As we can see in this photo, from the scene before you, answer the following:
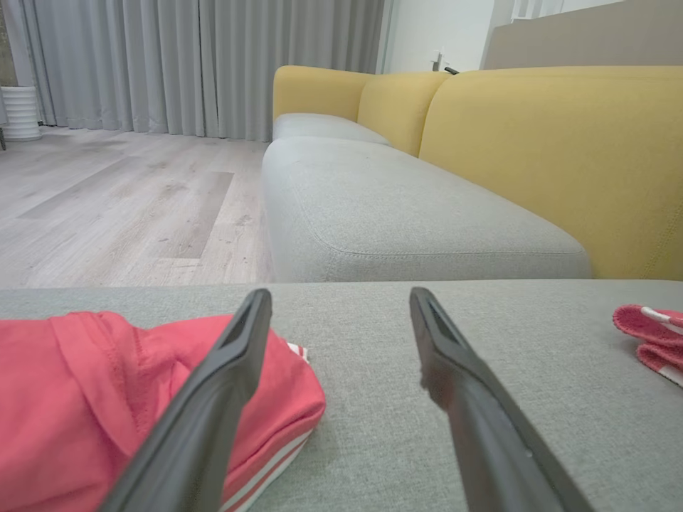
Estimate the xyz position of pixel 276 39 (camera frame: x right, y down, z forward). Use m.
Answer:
(-0.563, -1.883, 3.063)

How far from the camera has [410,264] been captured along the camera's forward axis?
54.8 centimetres

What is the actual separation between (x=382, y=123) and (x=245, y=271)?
1345mm

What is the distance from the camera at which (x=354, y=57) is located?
10.637ft

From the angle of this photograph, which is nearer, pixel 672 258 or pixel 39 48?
pixel 672 258

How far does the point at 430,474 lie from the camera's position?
16.5cm

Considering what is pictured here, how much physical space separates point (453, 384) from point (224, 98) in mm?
3588

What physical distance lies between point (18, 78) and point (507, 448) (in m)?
3.673

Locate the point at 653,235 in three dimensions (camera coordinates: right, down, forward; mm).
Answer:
(553, -38, 604)

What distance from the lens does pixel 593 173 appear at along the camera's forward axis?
2.346ft

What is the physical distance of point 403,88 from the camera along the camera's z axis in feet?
5.769

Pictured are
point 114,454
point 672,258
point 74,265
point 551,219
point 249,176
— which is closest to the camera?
point 114,454

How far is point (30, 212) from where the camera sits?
131.6cm

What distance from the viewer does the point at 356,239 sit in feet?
1.797

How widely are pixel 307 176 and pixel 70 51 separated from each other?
3264mm

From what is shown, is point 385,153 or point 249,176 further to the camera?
point 249,176

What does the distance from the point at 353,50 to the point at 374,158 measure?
2.693m

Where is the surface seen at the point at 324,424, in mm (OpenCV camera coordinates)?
(-9, 93, 186)

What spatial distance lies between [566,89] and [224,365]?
101.4 cm

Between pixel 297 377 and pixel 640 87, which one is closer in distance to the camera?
pixel 297 377

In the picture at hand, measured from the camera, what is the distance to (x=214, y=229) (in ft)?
4.423

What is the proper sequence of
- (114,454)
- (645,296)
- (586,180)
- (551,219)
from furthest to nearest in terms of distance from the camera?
(551,219) → (586,180) → (645,296) → (114,454)

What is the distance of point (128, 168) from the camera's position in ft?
6.576
